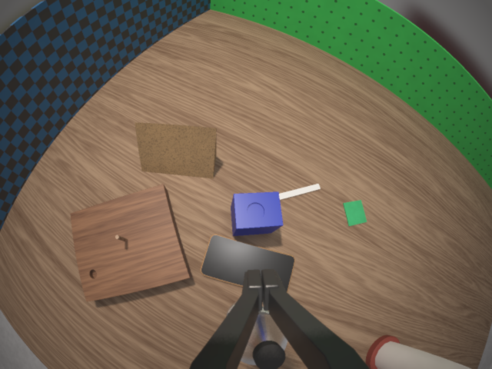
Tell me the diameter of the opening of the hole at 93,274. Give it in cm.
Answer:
1.6
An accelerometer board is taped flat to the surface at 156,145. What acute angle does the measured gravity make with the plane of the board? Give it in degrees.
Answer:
28
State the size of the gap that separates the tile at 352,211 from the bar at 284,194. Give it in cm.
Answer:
6.0
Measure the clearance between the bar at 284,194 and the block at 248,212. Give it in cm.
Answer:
1.0
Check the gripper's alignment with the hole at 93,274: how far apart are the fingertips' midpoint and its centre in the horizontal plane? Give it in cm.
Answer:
24.0
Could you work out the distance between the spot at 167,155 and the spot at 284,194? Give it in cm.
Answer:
23.0
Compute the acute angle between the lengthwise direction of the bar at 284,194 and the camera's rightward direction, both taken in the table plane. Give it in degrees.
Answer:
16
